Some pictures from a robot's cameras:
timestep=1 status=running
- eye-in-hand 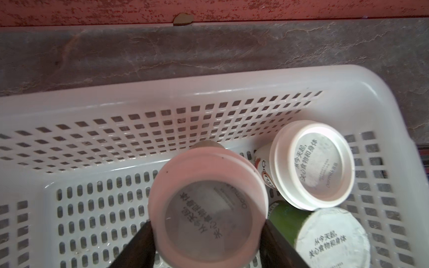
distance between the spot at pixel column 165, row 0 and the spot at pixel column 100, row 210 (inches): 10
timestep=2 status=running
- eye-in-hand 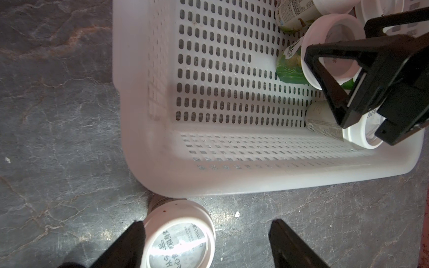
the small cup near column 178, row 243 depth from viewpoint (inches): 6
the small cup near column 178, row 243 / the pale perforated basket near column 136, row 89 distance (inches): 5
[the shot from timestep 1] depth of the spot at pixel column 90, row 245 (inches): 6
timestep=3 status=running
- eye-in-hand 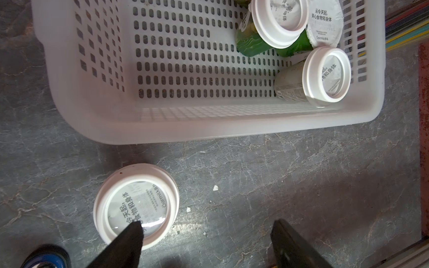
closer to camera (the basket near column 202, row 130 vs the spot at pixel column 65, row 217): basket near column 202, row 130
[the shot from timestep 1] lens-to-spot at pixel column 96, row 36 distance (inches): 8
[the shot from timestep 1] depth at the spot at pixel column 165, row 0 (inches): 8
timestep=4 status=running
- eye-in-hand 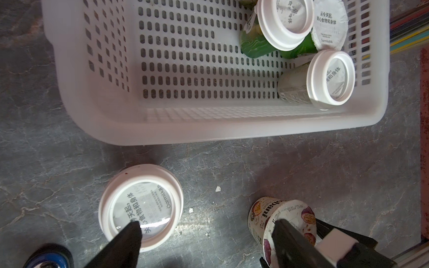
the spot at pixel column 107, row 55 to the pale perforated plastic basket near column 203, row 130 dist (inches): 4
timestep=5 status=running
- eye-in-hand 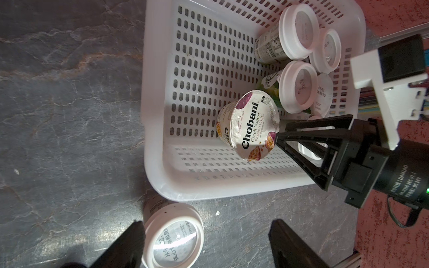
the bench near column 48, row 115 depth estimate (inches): 7
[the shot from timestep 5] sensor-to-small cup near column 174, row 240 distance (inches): 7
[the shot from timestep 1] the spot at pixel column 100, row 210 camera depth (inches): 7
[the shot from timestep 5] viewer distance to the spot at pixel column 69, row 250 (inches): 7
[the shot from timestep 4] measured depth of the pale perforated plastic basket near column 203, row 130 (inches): 5
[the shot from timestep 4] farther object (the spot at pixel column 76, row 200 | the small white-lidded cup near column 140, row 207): spot at pixel column 76, row 200
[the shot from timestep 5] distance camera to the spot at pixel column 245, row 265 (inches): 13
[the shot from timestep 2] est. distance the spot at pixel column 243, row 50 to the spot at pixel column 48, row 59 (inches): 8
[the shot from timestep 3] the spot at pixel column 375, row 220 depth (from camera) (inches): 16
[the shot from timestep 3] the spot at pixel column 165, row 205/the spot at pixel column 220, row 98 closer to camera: spot at pixel column 165, row 205
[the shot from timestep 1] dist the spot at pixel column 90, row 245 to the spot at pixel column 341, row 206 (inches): 10
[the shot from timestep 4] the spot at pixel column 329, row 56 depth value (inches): 8
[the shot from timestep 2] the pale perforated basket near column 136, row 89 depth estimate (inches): 4
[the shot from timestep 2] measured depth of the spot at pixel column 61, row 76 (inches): 6
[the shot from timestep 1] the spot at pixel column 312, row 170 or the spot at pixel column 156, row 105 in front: spot at pixel column 156, row 105
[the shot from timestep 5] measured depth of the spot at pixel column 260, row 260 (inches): 14
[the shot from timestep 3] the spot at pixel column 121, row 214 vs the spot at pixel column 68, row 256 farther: spot at pixel column 68, row 256
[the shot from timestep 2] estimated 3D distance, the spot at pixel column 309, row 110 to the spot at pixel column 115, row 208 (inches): 12
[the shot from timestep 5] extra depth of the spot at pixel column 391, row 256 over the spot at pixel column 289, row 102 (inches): 13
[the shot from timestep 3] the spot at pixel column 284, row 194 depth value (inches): 12
